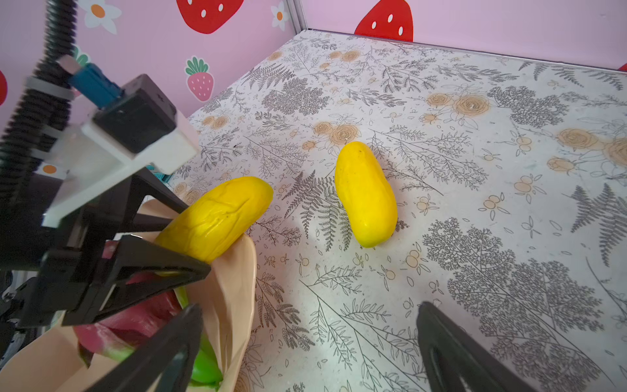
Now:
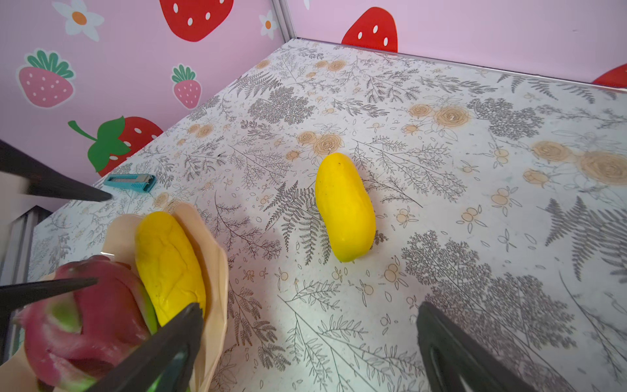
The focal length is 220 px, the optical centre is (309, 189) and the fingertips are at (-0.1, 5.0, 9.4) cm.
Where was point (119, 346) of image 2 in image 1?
[155, 320]
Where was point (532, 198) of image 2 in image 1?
[556, 186]
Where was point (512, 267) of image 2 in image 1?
[537, 253]
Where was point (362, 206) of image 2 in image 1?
[385, 193]
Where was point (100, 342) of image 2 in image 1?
[138, 316]
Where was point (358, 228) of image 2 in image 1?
[380, 215]
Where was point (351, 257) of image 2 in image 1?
[373, 243]
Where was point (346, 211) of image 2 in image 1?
[368, 198]
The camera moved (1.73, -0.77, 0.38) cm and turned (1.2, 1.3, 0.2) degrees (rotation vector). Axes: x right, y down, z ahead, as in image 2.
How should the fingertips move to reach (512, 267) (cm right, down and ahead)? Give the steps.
In image 1: (537, 253)
Lens distortion: small
Corrected for the turn = (537, 253) rotated by (-1.2, -1.3, -0.2) degrees = (528, 256)
Shift in x = 528 − 512 = 16 px
Pixels from centre = 528 − 309 = 219 px
Depth = (focal length × move right − pixels from centre × move ahead) ÷ shift = (220 × 1.73 − 219 × 0.38) ÷ 16 = (380.6 − 83.22) ÷ 16 = 297.38 ÷ 16 = 18.6 cm
Right of the camera ≈ 17.2 cm
Down from the camera ≈ 6.1 cm
From the fingertips = (right, down, depth) − fingertips = (17.2, 6.1, 18.6) − (-0.1, 5.0, 9.4) = (17.3, 1.1, 9.2) cm
Between the fingers? no
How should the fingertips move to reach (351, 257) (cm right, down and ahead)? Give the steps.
In image 1: (373, 243)
Lens distortion: small
Corrected for the turn = (373, 243) rotated by (-1.2, -1.3, -0.2) degrees = (368, 247)
Shift in x = 368 − 351 = 17 px
Pixels from centre = 368 − 309 = 59 px
Depth = (focal length × move right − pixels from centre × move ahead) ÷ shift = (220 × 1.73 − 59 × 0.38) ÷ 17 = (380.6 − 22.42) ÷ 17 = 358.18 ÷ 17 = 21.1 cm
Right of the camera ≈ 4.0 cm
Down from the camera ≈ 6.1 cm
From the fingertips = (right, down, depth) − fingertips = (4.0, 6.1, 21.1) − (-0.1, 5.0, 9.4) = (4.1, 1.1, 11.7) cm
Between the fingers? no
